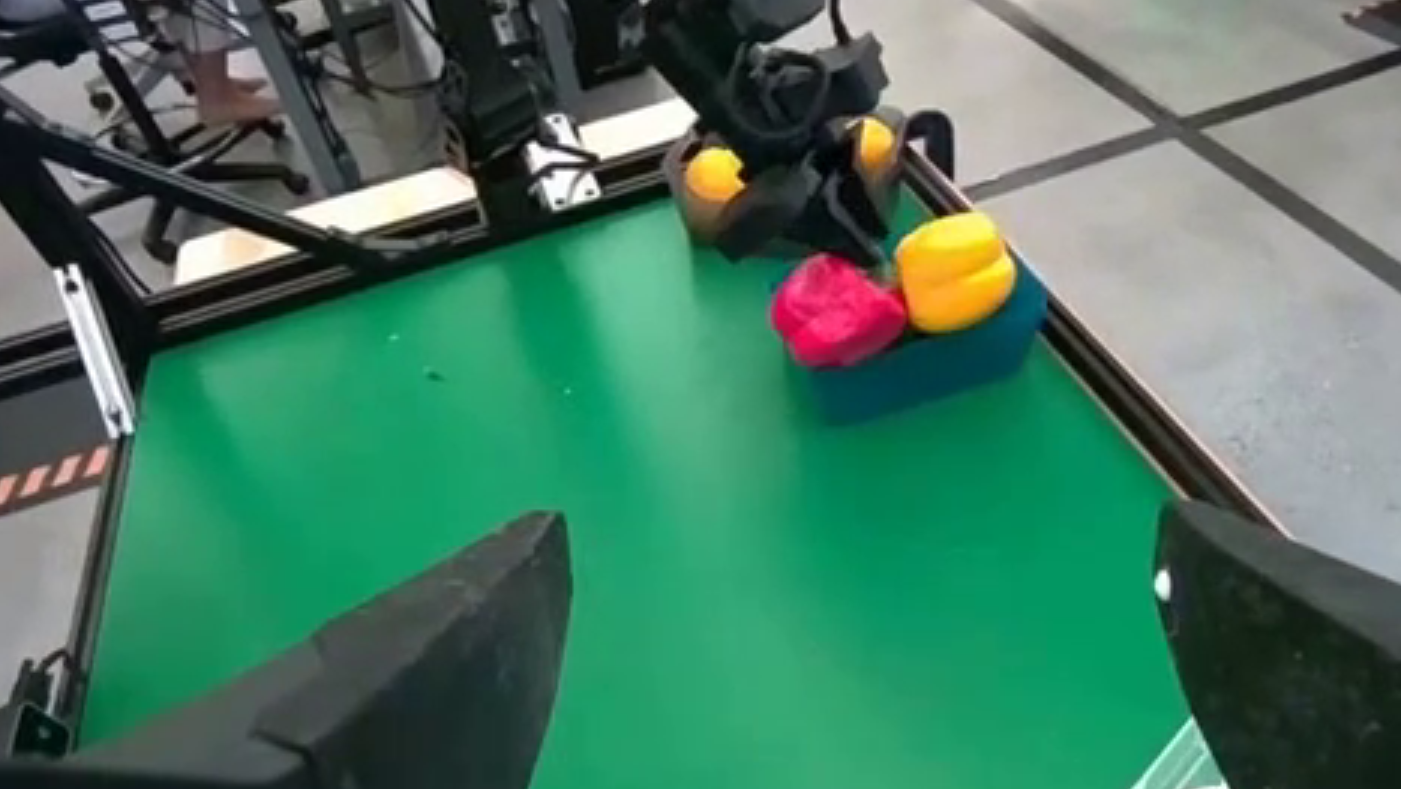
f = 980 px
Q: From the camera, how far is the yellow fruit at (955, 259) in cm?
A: 65.5 cm
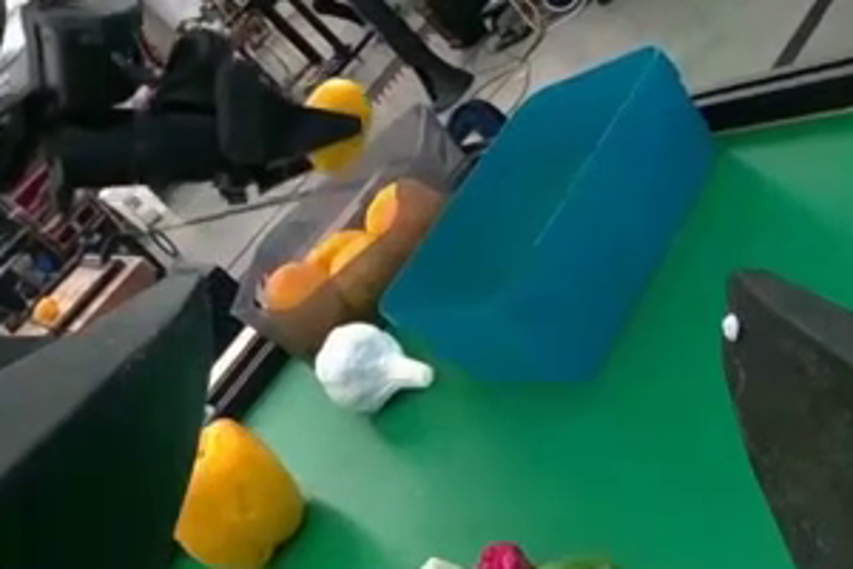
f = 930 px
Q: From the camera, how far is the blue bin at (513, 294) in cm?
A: 42.7 cm
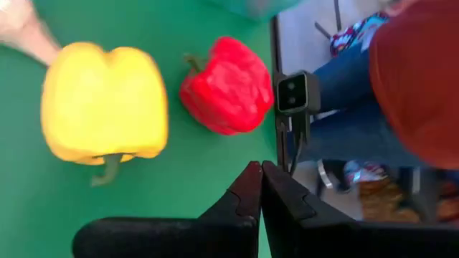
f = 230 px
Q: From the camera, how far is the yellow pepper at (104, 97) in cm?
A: 13.3 cm
